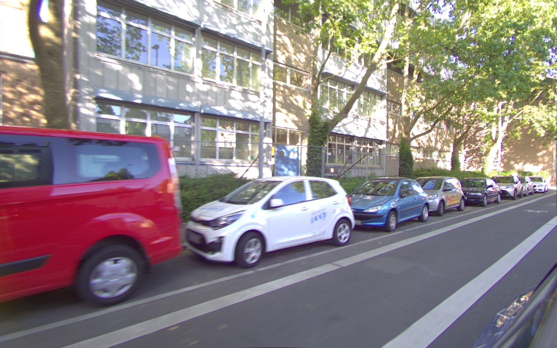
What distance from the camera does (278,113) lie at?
17421 mm

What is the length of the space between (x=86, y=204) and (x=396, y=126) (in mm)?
27481

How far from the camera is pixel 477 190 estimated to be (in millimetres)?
14180

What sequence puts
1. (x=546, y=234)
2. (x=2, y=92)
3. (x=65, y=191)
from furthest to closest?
(x=2, y=92)
(x=546, y=234)
(x=65, y=191)

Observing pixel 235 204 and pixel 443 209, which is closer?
pixel 235 204

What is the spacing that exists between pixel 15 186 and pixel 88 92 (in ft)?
30.7

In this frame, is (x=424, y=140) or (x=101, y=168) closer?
(x=101, y=168)

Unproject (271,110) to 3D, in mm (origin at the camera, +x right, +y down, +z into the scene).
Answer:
(-194, -3259, 16246)

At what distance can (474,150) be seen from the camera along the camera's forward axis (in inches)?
1689

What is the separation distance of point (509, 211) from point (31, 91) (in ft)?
84.9

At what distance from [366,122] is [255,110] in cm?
1086

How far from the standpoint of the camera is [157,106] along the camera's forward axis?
12.4 metres

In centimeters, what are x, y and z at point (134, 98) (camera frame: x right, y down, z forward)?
(-548, -272, 1128)

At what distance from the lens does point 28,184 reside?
289 cm

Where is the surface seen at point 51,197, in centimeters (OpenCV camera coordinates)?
(-232, 26, 299)

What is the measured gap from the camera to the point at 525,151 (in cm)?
3846

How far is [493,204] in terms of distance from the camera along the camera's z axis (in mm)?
14529

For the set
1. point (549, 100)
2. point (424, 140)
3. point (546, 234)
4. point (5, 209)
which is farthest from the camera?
point (549, 100)

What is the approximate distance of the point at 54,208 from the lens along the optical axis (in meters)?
3.01

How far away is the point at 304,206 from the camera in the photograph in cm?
551

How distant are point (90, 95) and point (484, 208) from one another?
653 inches

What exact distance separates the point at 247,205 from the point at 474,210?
1124cm

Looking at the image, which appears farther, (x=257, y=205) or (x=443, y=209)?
(x=443, y=209)
